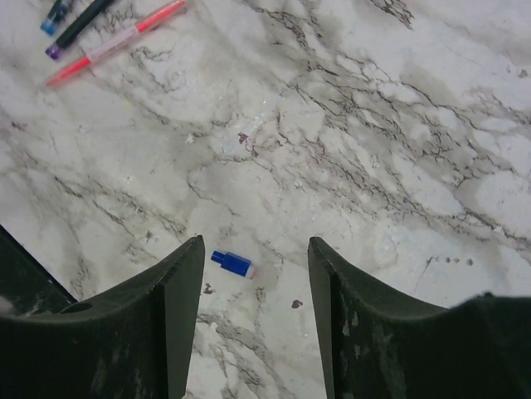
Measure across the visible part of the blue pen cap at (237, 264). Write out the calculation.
Actual size ≈ 3.8 cm
Edges: (212, 255), (253, 271)
Apparent size = sqrt((253 - 212)^2 + (271 - 255)^2) = 44 px
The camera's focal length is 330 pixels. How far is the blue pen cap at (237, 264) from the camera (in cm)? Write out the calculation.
Depth = focal length * actual size / apparent size = 330 * 3.8 / 44 = 28.5 cm
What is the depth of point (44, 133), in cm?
28.5
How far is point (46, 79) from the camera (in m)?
0.28
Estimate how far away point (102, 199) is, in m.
0.29
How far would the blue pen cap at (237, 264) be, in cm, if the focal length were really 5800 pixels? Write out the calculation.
Depth = focal length * actual size / apparent size = 5800 * 3.8 / 44 = 500.9 cm
